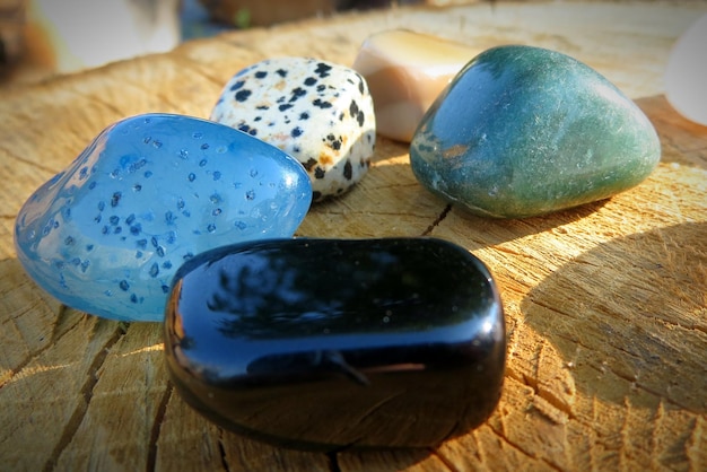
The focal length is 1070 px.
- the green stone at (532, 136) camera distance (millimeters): 109
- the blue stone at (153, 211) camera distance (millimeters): 100
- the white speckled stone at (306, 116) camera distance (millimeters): 118
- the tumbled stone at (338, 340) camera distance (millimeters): 84
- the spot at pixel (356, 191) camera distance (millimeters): 123
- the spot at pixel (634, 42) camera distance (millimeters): 162
